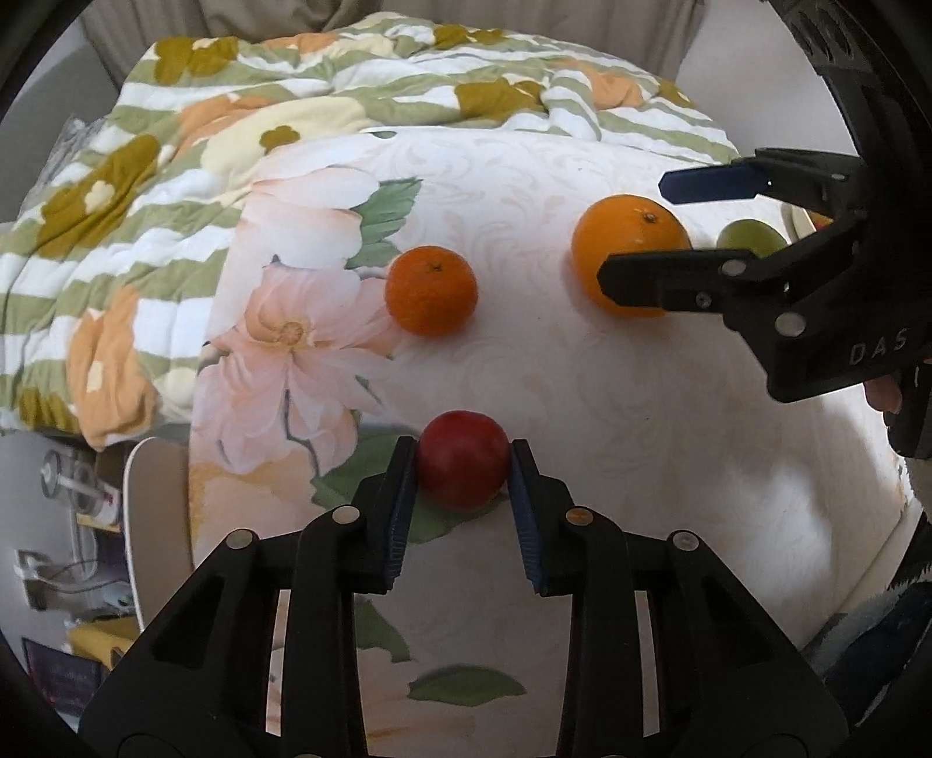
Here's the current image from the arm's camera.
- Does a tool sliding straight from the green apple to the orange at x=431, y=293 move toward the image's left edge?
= yes
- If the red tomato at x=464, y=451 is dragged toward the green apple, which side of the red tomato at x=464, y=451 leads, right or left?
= right
